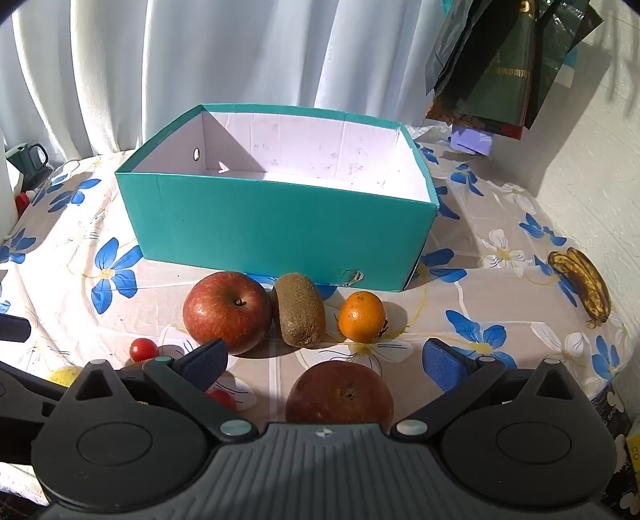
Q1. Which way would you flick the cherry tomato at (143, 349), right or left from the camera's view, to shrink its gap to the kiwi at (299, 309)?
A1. right

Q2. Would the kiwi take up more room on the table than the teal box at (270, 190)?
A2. no

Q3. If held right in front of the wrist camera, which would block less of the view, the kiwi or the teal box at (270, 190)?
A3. the kiwi

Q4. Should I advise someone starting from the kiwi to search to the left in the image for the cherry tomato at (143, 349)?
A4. yes

